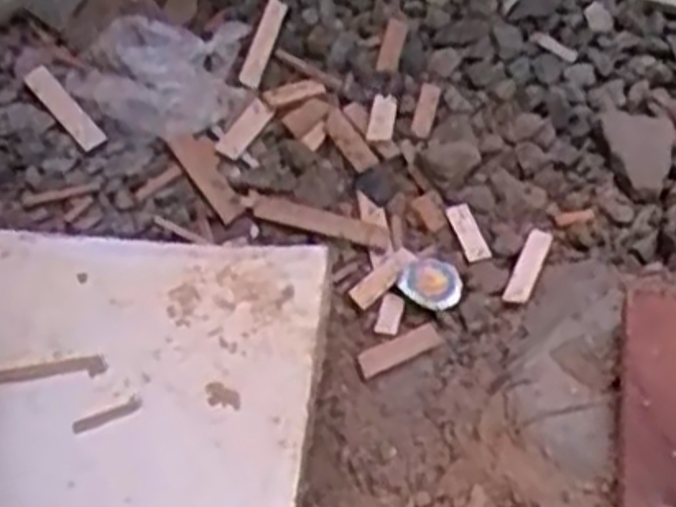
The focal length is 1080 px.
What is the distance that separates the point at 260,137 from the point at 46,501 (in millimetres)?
289

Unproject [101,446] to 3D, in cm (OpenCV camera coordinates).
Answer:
(-13.0, 10.6, 60.7)

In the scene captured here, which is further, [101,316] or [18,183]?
[18,183]

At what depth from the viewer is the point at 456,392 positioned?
2.129ft

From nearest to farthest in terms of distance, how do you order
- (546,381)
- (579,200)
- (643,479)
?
(643,479), (546,381), (579,200)

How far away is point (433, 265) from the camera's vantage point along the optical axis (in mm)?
700

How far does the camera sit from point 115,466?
598 mm

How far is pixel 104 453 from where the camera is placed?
1.982 feet

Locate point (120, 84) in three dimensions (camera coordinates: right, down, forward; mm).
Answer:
(-153, -119, 770)

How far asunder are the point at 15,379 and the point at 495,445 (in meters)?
0.274

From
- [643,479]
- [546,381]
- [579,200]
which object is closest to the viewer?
[643,479]

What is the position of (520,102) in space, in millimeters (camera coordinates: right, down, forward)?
(131, -108, 764)

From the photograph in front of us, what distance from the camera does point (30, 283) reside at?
25.42 inches

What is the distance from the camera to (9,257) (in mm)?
662

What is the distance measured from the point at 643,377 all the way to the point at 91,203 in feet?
1.254

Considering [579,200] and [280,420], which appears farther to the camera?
[579,200]

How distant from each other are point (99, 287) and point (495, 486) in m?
0.256

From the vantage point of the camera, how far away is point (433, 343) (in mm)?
673

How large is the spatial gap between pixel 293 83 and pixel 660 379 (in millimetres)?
348

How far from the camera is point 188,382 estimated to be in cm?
61.9

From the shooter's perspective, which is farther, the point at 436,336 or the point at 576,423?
the point at 436,336

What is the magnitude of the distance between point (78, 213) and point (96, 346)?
0.456ft

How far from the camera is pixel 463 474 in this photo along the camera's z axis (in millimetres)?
611
